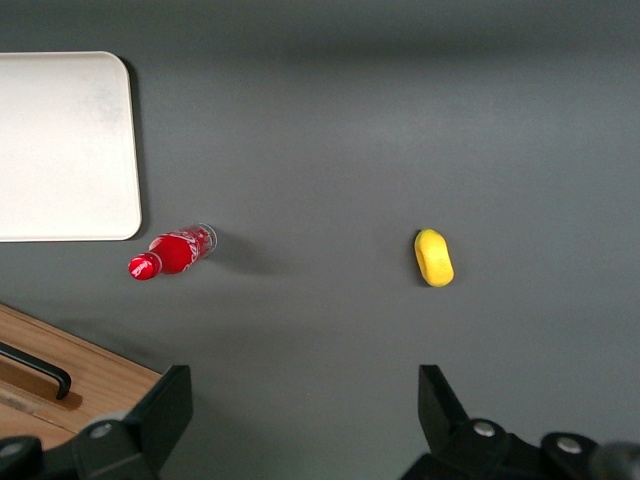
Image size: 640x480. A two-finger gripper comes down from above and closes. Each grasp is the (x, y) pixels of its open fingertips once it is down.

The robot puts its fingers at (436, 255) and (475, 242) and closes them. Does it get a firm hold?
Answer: No

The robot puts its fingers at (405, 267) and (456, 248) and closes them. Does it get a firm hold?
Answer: Yes

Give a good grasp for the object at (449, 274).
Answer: [[410, 262], [450, 251]]

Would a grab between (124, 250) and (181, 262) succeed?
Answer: Yes

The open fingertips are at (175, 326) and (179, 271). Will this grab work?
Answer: No

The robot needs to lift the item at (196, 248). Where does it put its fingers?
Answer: [[142, 235], [174, 283]]

